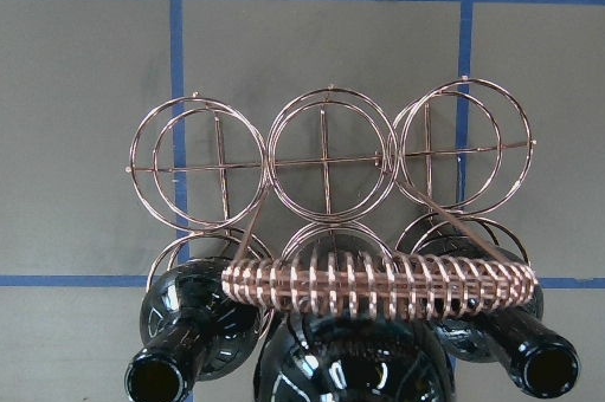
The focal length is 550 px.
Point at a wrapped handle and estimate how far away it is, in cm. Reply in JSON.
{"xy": [377, 284], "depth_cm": 15.6}
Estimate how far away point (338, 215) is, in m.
0.475
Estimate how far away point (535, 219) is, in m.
0.478
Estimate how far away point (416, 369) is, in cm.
18.7
